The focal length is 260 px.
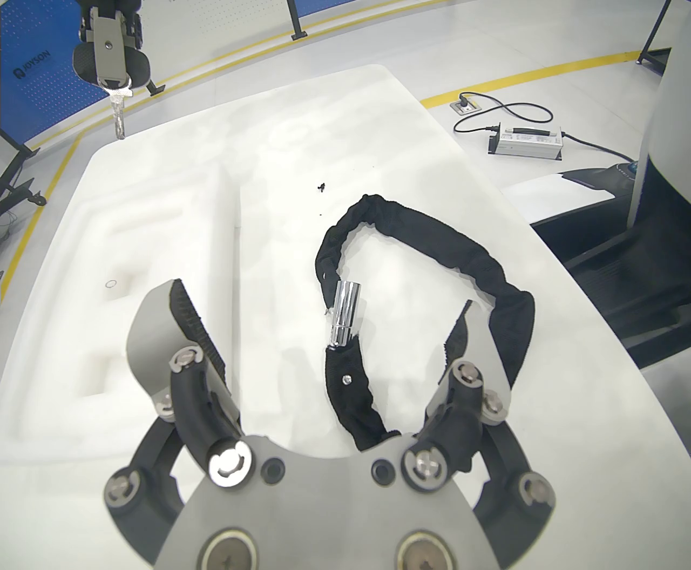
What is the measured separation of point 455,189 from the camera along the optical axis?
285 millimetres

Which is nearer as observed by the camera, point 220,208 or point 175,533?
point 175,533

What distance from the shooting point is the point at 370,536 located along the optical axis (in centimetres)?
4.9

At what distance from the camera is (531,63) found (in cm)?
141.5

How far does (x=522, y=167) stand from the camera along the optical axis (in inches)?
41.19

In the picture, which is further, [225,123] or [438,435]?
[225,123]

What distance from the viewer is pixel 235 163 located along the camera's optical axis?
0.38 meters

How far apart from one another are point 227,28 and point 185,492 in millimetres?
3202

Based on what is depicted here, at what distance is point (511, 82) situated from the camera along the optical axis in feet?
4.44

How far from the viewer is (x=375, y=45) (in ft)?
6.11

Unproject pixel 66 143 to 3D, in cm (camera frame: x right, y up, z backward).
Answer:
(-254.7, 141.3, -225.6)

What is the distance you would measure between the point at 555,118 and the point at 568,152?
0.899ft

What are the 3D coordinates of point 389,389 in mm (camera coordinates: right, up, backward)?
(44, -75, -195)

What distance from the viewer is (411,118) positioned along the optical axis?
0.37 metres

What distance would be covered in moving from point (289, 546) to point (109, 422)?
0.21 metres

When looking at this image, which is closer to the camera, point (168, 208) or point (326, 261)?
point (326, 261)

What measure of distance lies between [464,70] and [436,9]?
1201 mm

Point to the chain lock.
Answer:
(432, 253)
